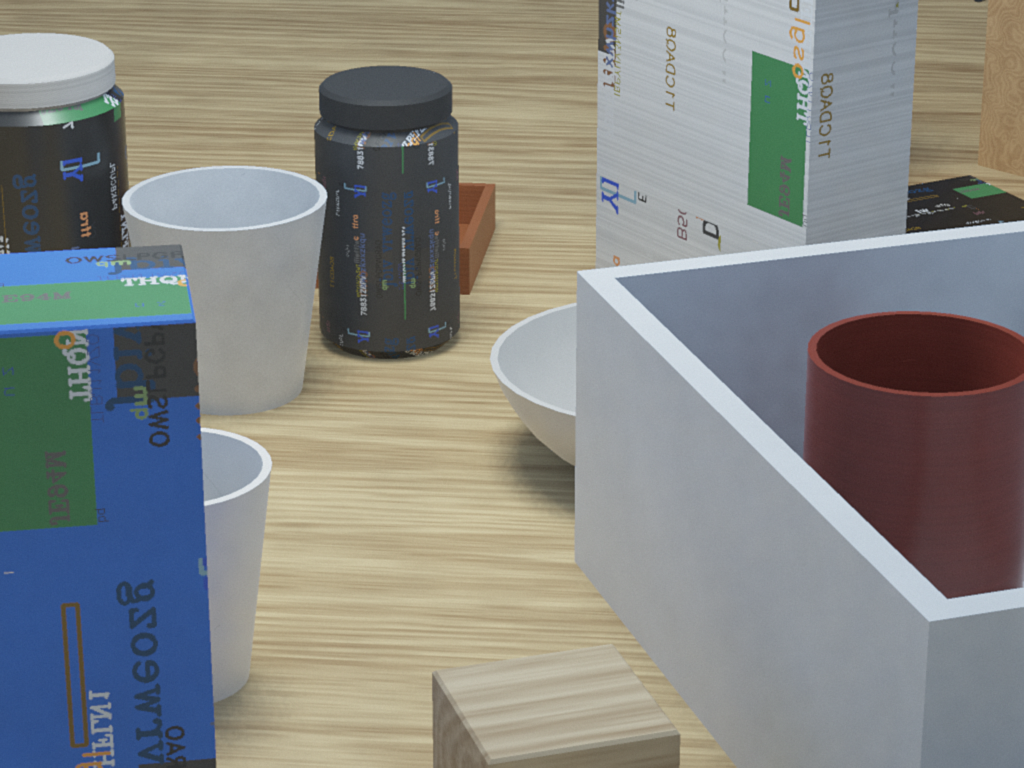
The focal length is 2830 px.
shallower of the spot at pixel [962, 581] and the jar at pixel [388, 211] ... The spot at pixel [962, 581].
viewer distance to the cup at pixel [240, 274] ... 1.2 m.
range offset the spot at pixel [304, 85] behind the spot at pixel [265, 325] ... 0.5 m.
